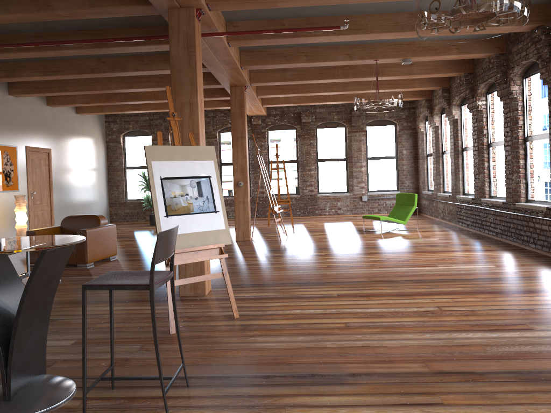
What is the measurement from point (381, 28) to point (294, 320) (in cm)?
419

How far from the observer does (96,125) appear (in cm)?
1386

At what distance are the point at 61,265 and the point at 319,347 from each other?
72.7 inches

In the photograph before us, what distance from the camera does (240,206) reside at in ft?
31.2

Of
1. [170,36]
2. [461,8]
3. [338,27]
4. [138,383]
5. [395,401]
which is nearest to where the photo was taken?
[395,401]

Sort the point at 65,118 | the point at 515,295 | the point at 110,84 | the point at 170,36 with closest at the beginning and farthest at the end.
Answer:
the point at 515,295, the point at 170,36, the point at 110,84, the point at 65,118

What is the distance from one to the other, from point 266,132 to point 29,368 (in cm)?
1199

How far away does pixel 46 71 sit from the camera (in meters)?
8.16

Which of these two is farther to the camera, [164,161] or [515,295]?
[515,295]

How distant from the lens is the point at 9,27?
6.38 m

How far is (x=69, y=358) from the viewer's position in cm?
341

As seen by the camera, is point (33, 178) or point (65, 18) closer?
point (65, 18)

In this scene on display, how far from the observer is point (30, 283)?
2.61 meters

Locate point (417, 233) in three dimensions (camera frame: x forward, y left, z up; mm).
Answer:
(9708, -2899, -991)

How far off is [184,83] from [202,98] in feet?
0.91

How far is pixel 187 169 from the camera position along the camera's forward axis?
14.2 feet

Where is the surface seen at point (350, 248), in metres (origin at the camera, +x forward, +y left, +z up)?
(8.05, -1.27, -1.08)

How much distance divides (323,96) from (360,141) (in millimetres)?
2476

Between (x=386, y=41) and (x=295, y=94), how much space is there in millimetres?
3426

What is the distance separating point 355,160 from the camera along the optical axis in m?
14.2

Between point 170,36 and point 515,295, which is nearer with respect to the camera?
point 515,295

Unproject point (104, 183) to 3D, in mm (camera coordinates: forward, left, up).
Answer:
(14319, 5132, 25)

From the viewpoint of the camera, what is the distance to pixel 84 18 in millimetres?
5380
